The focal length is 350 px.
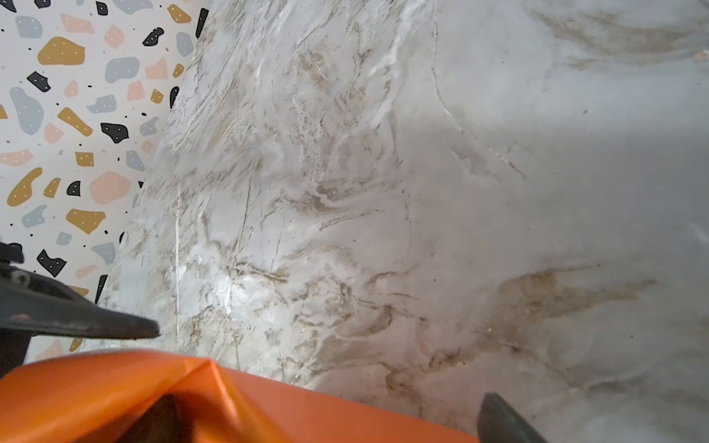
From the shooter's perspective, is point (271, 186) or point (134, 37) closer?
point (271, 186)

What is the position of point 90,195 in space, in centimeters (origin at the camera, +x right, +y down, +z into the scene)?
(-45.8, -4.1, 57.5)

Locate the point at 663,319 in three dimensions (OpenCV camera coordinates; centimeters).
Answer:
(11.2, 3.3, 13.8)

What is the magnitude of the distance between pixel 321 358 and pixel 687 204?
19.4 cm

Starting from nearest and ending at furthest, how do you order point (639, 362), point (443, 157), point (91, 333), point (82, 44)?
point (91, 333) → point (639, 362) → point (443, 157) → point (82, 44)

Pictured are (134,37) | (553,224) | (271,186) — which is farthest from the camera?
(134,37)

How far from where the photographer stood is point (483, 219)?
0.19 meters

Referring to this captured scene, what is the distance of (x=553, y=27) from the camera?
19.4 centimetres

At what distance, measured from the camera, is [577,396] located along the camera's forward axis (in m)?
0.15

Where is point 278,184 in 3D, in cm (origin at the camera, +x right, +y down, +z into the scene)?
(-7.0, -3.1, 31.4)

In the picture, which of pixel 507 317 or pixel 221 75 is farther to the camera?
pixel 221 75

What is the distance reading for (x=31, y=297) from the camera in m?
0.09

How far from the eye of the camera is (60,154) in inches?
21.11

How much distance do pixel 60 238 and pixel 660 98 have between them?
747 millimetres

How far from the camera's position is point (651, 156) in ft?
0.50

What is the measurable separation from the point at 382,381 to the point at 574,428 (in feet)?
0.29

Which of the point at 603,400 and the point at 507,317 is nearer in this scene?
the point at 603,400

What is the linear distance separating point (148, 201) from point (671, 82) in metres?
0.59

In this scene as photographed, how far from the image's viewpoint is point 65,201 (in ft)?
1.81

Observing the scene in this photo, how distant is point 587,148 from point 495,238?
5.5 cm

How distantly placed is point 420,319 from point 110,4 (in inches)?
26.53

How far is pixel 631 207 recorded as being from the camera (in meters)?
0.15

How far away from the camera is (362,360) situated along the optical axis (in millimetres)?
211
